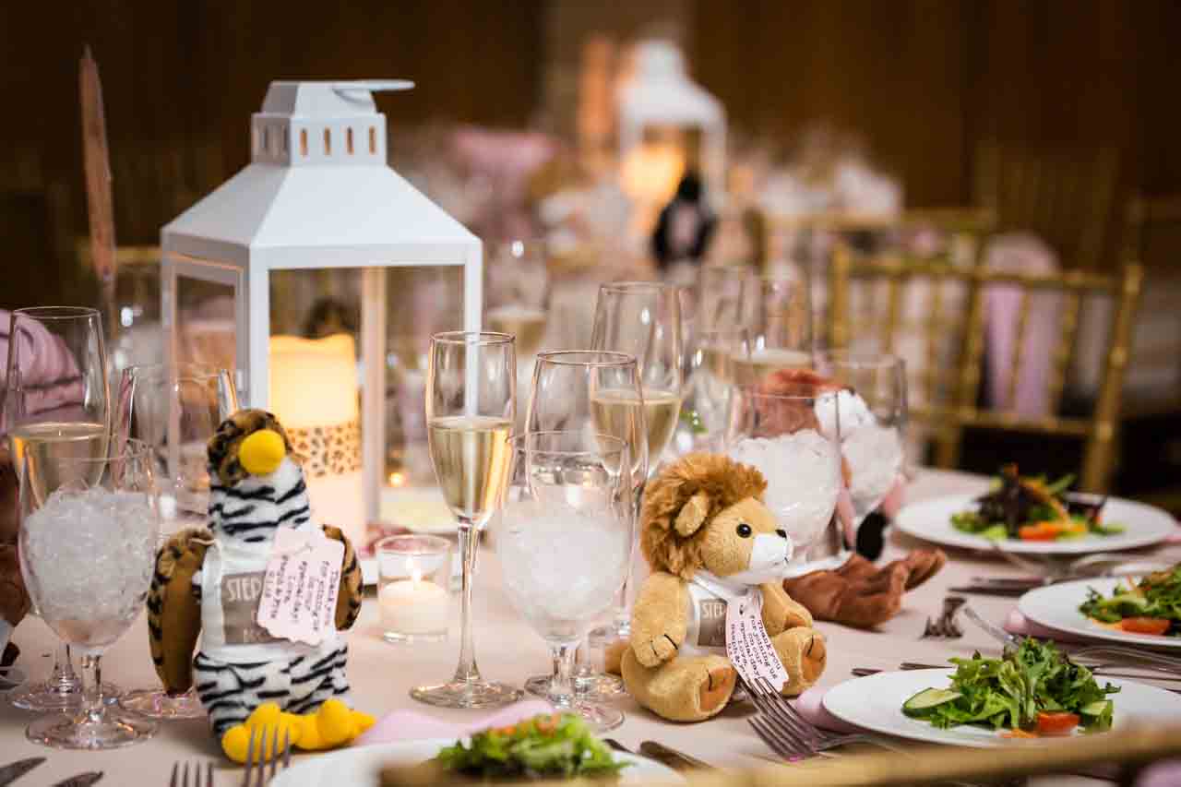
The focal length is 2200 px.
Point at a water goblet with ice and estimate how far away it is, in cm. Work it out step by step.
Pixel: (89, 576)
Endpoints: (88, 748), (92, 458)
Size in the image = sqrt((92 - 88)^2 + (748 - 458)^2) = 290 px
Actual size: about 16.5 cm
Distance = focal length * actual size / size in the image = 2200 * 16.5 / 290 = 125.2 cm
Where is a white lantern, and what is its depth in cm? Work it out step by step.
Pixel: (313, 230)
Endpoints: (306, 84), (324, 520)
Size in the image = sqrt((324 - 306)^2 + (520 - 84)^2) = 436 px
Actual size: about 31.1 cm
Distance = focal length * actual size / size in the image = 2200 * 31.1 / 436 = 156.9 cm
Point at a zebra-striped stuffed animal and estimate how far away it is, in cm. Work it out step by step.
Pixel: (232, 585)
Endpoints: (240, 722), (247, 411)
Size in the image = sqrt((247 - 240)^2 + (722 - 411)^2) = 311 px
Actual size: about 17.9 cm
Distance = focal length * actual size / size in the image = 2200 * 17.9 / 311 = 126.6 cm
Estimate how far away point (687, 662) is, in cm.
133.1
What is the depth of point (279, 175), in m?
1.569
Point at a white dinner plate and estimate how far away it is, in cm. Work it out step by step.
Pixel: (417, 753)
Endpoints: (282, 770), (683, 778)
Size in the image = sqrt((683 - 282)^2 + (778 - 770)^2) = 401 px
Actual size: about 21.5 cm
Distance = focal length * actual size / size in the image = 2200 * 21.5 / 401 = 118.0 cm
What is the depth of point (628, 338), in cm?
160.0
